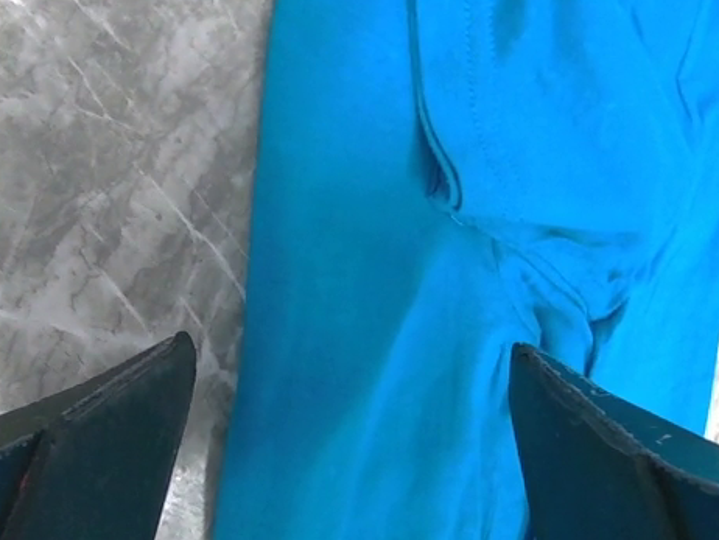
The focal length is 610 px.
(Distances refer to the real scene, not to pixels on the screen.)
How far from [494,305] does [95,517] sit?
5.25 inches

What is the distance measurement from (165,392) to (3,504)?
2.20 inches

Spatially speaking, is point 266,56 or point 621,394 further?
point 621,394

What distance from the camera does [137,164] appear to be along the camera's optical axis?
14.4 cm

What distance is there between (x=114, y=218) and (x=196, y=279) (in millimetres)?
24

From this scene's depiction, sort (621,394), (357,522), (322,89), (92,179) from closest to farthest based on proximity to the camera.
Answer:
(92,179), (322,89), (357,522), (621,394)

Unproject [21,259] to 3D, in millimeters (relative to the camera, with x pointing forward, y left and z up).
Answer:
(133, 74, 2)

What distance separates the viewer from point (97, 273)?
0.464 ft

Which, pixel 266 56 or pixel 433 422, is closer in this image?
pixel 266 56

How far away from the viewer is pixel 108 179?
0.462ft

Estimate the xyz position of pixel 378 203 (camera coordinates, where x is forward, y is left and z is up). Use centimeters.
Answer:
(17.1, -0.6, 1.9)

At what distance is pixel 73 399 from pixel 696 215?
0.240 m

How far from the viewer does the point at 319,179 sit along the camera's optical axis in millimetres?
162

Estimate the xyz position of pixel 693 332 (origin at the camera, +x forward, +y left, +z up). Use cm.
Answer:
(25.5, -14.3, -2.7)

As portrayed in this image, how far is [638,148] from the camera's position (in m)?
0.187

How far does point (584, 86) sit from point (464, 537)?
150 millimetres

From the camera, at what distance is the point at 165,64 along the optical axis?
0.145 meters

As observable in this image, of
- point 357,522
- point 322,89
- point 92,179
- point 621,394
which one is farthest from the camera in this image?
point 621,394

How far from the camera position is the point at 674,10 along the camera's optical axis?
0.701 ft

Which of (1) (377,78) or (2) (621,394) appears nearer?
(1) (377,78)

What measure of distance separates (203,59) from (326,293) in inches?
2.61

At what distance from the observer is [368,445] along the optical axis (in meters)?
0.179

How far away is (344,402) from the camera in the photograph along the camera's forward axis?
0.173 meters
